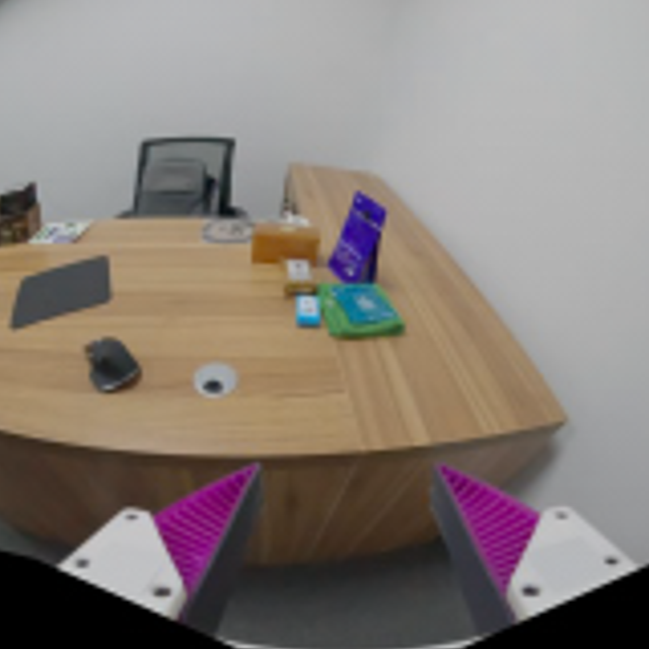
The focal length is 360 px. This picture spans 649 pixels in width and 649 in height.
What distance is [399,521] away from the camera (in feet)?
2.500

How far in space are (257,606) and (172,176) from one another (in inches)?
60.70

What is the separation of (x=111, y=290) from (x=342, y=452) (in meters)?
0.568

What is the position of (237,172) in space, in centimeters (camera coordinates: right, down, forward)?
(-52.7, -90.3, 193.2)

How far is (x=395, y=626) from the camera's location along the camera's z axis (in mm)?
795

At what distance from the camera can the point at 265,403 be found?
1.686 feet

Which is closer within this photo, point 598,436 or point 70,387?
point 70,387

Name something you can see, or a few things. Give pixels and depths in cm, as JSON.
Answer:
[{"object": "broad wooden desk", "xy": [302, 395], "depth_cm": 53.9}, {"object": "mouse", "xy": [111, 367], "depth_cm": 47.4}, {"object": "black office chair", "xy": [176, 176], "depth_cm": 122.9}, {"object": "dark flat mat", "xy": [62, 290], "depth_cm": 61.6}, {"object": "purple box", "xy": [367, 241], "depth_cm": 75.2}]

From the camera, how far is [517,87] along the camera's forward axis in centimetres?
72.1

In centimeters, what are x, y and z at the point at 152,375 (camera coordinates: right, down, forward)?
(-27.3, 7.7, 51.0)

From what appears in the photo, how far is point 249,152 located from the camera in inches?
73.55

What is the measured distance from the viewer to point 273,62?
5.056 feet

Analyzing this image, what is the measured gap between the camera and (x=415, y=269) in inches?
37.47

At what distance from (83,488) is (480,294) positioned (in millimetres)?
1057

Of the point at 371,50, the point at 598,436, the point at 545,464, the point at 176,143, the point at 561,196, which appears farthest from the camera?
the point at 371,50

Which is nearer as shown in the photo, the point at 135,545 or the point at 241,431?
the point at 135,545

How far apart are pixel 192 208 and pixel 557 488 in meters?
1.497

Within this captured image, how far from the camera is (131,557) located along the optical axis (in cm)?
7.1
